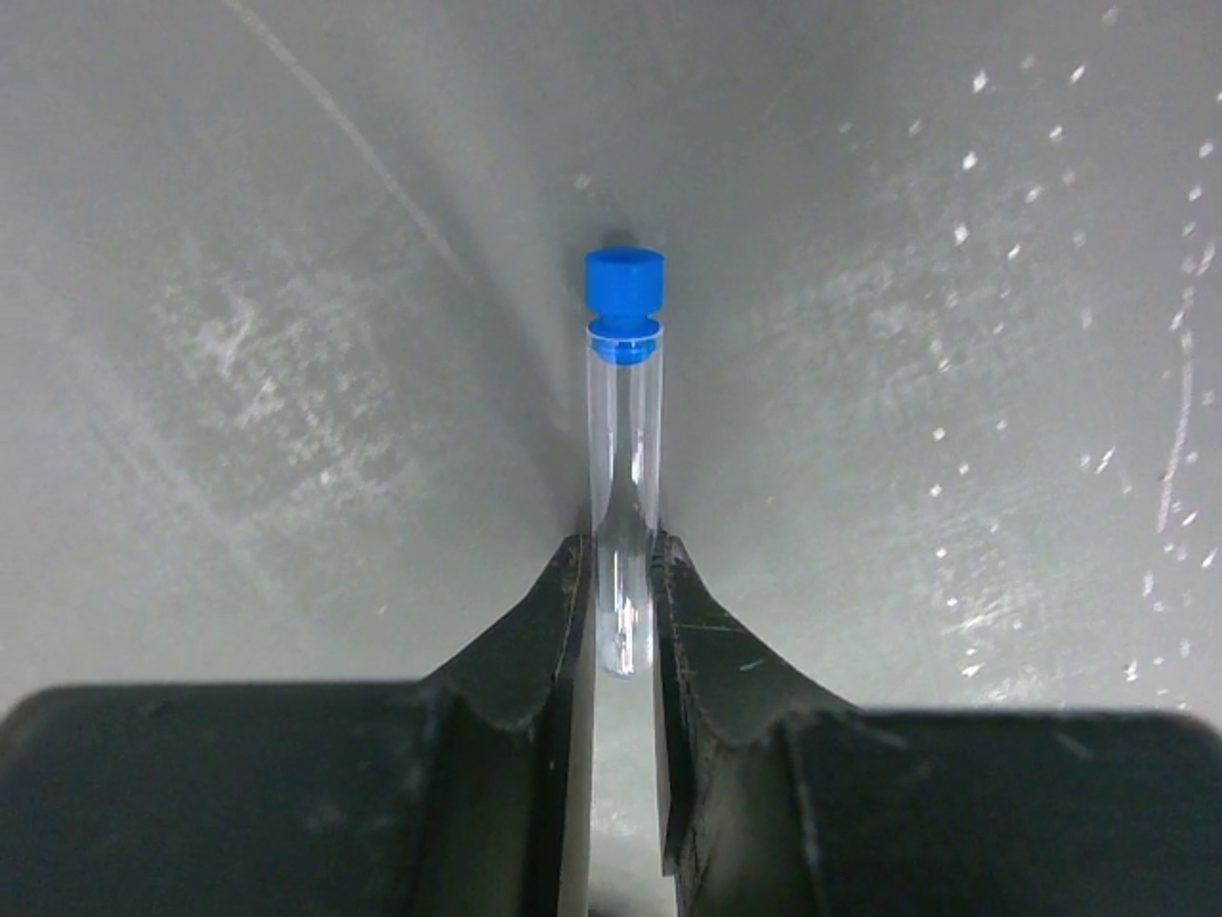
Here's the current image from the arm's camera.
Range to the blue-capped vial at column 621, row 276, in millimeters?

About 118 mm

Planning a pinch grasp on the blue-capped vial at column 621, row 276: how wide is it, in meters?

About 0.013 m

